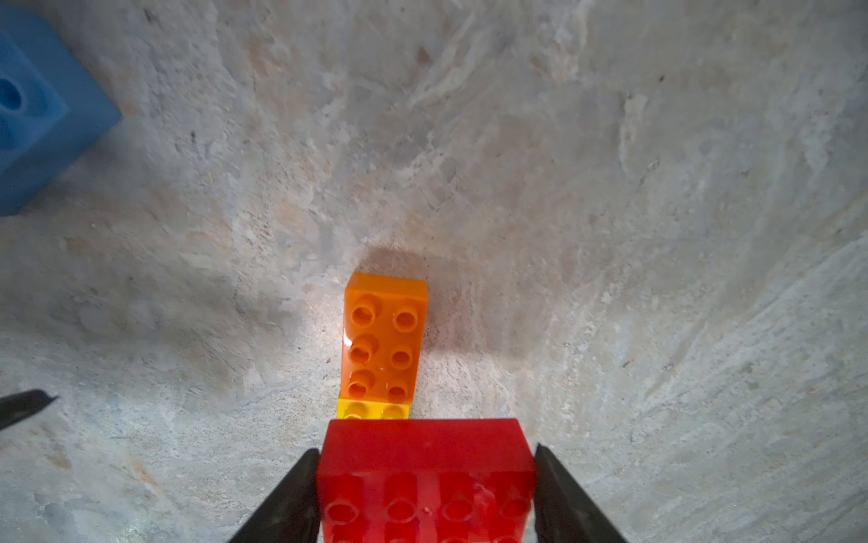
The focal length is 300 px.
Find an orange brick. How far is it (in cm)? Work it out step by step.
Location: (384, 302)
Endpoints: (343, 335), (421, 342)
Apparent size = √((421 - 343)² + (342 - 335)²) = 78 px
True size ≈ 3.0 cm
Depth = focal length · true size / apparent size = 300 · 3.0 / 78 = 11.5 cm
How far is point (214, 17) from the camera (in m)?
0.103
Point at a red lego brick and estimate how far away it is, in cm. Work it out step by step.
Location: (414, 481)
Endpoints: (316, 481), (535, 481)
Apparent size = 535 - 316 = 219 px
True size ≈ 5.7 cm
Depth = focal length · true size / apparent size = 300 · 5.7 / 219 = 7.8 cm
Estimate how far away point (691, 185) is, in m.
0.127
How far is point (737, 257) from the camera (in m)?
0.139
